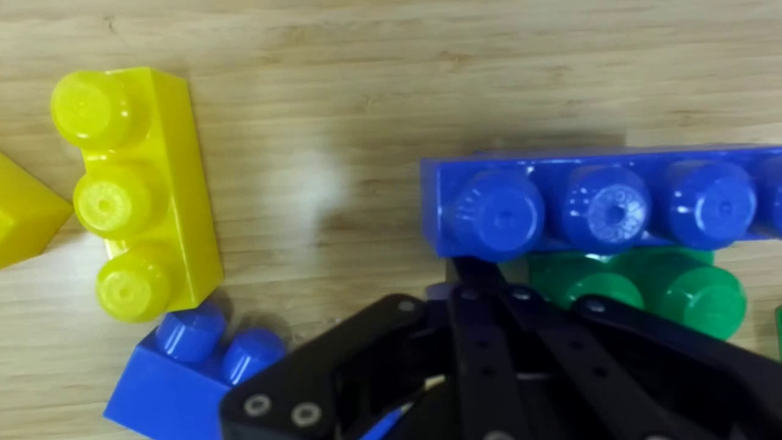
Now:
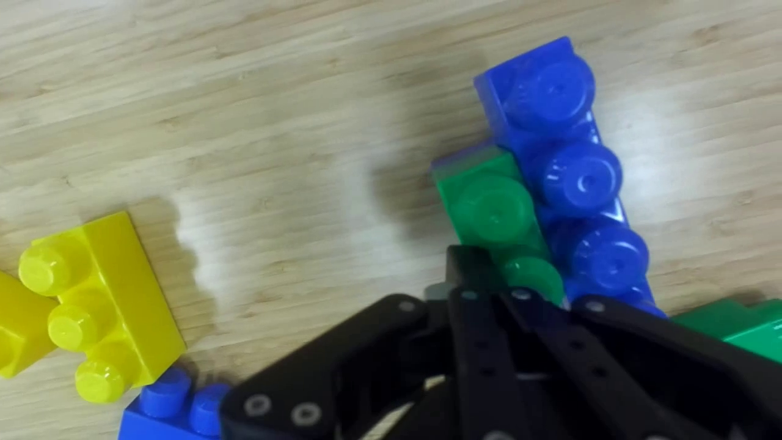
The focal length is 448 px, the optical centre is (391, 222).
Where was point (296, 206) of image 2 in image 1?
[410, 113]
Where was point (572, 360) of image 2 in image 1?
on the gripper
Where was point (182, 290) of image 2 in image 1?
[236, 199]
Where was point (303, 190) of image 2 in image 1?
[423, 94]
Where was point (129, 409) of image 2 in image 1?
[143, 344]
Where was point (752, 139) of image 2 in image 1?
out of view
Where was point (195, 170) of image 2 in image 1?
[294, 44]
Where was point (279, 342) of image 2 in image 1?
[348, 283]
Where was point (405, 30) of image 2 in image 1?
out of view
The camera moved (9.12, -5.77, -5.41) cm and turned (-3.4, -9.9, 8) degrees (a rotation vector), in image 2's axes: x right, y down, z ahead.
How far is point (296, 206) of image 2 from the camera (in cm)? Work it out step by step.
In image 1: (410, 113)
Lens distortion: small
Corrected for the turn = (410, 113) rotated by (3.4, 9.9, -8) degrees = (472, 75)
Disparity in x = 472 − 296 = 176 px
Pixels from centre = 472 − 391 = 81 px
Depth = (focal length × move right − pixels from centre × move ahead) ÷ disparity = (448 × 9.12 − 81 × (-5.41)) ÷ 176 = (4085.76 − (-438.21)) ÷ 176 = 4523.97 ÷ 176 = 25.7 cm
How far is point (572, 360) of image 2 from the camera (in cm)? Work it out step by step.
In image 1: it moves with the camera, so can't triangulate
Estimated depth ≈ 9.2 cm
